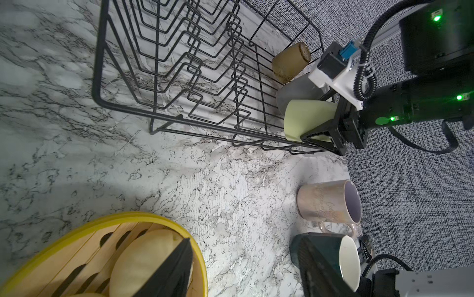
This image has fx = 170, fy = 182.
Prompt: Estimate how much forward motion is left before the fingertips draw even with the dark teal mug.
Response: About 129mm.

